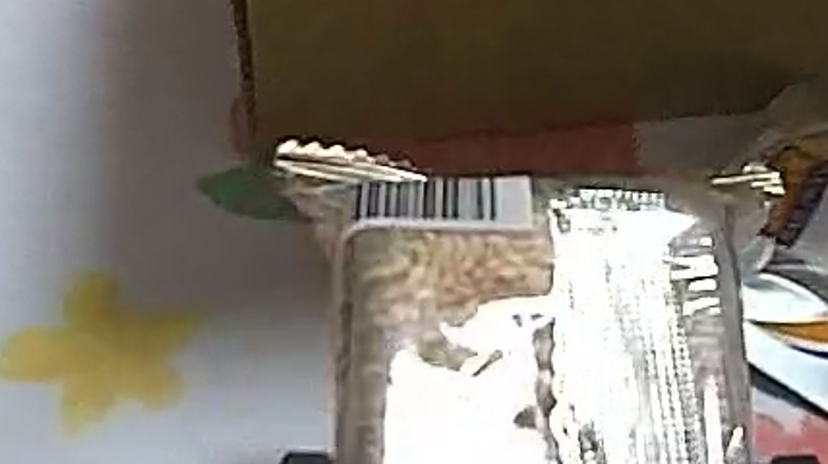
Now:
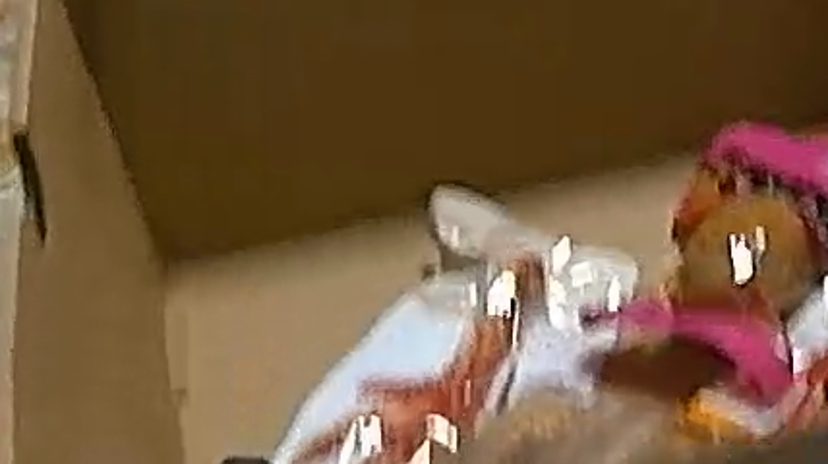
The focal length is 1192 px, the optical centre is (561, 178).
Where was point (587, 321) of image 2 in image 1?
out of view
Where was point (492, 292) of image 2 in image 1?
out of view
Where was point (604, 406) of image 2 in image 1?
out of view
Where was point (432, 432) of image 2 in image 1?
out of view
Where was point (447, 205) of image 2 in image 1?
out of view
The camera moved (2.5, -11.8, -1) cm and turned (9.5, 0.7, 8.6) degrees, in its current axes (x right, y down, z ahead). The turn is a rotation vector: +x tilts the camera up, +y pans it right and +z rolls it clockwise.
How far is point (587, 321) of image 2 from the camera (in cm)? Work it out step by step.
In image 1: out of view, so can't triangulate
Estimated depth ≈ 35.8 cm
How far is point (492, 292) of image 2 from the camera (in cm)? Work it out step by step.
In image 1: out of view, so can't triangulate
Estimated depth ≈ 36.4 cm
